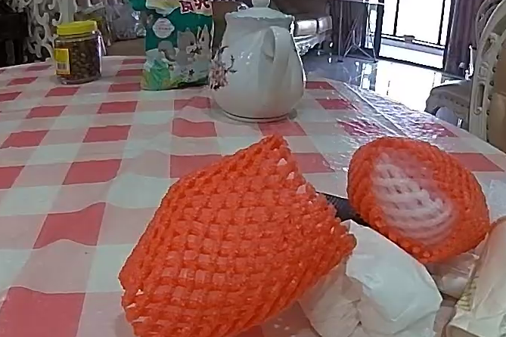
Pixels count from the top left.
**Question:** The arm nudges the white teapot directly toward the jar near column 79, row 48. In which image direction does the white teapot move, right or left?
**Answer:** left

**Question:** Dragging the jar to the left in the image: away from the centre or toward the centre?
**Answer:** away from the centre

